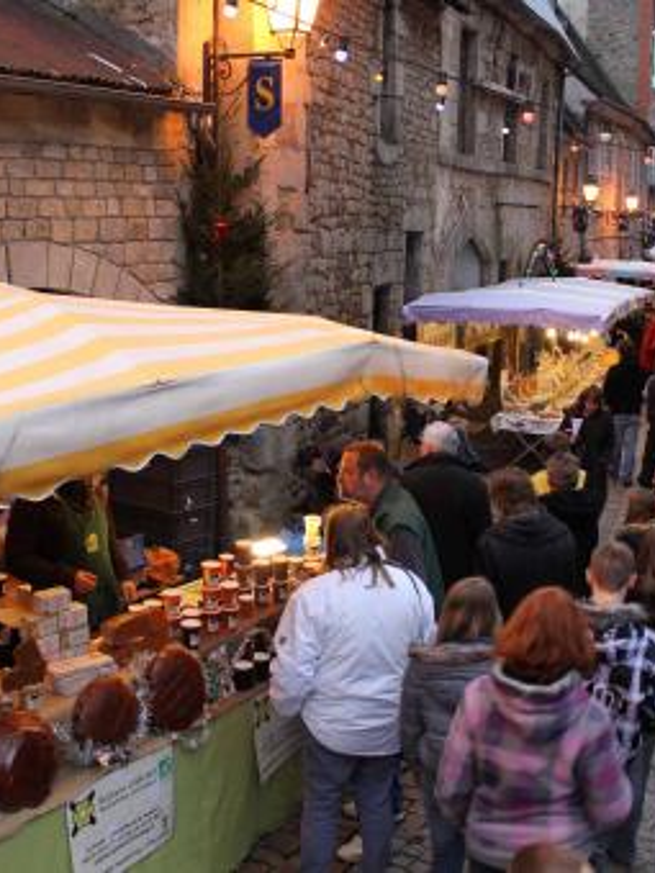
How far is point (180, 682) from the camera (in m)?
4.496
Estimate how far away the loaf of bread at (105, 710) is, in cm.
421.5
